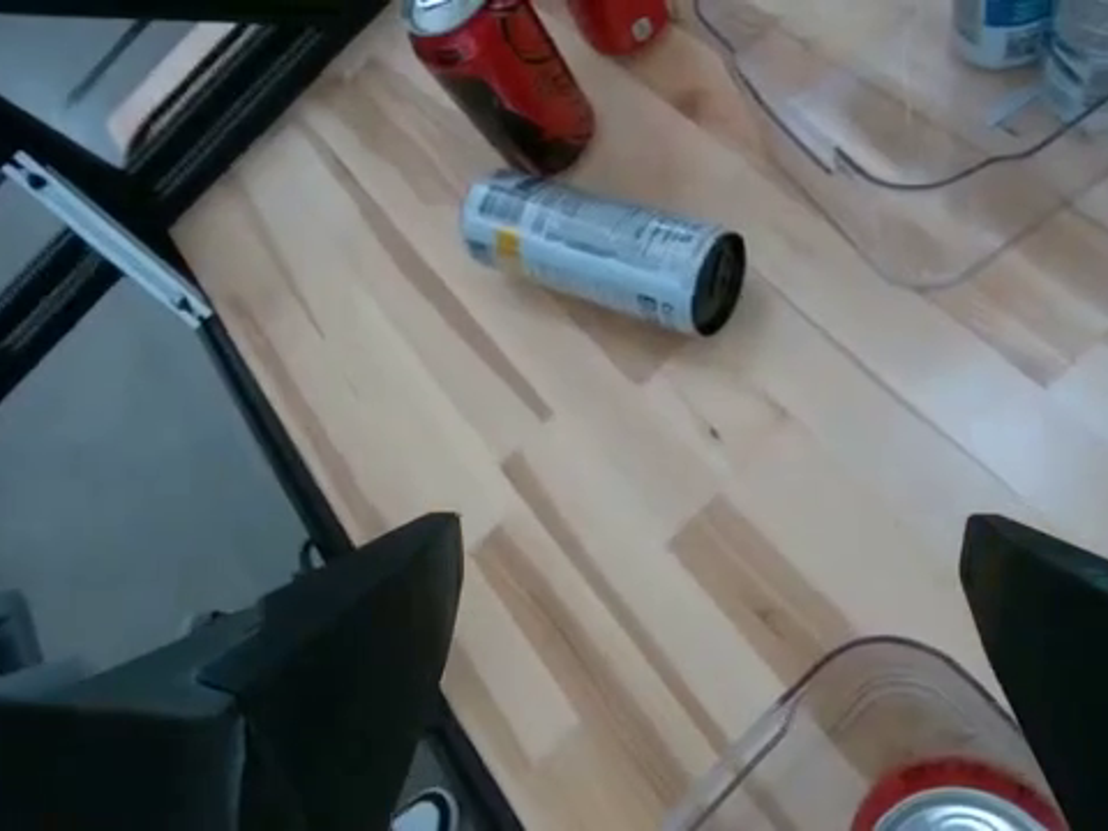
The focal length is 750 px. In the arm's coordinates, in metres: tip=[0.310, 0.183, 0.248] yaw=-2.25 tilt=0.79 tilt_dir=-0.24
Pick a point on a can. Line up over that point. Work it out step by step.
Can: at (654, 264)
Going straight down, the gripper lands at: (894, 637)
Offset right in the picture ≈ -0.089 m
Offset up in the picture ≈ 0.174 m
Picture right, in the arm's axes = (cos(yaw), sin(yaw)) = (cos(-2.25), sin(-2.25)) = (-0.628, -0.778)
Picture up, in the arm's axes = (-sin(yaw), cos(yaw)) = (0.778, -0.628)
Move = offset right · picture right + offset up · picture up = -0.089 · (-0.628, -0.778) + 0.174 · (0.778, -0.628) = (0.191, -0.040) m
Target = tip + move = (0.310, 0.183) + (0.191, -0.040) = (0.501, 0.143) m
Distance to move = √(0.191² + (-0.040)²) = 0.195 m
Already lined up (within 0.02 m)? 0.195 ≥ 0.02, so no
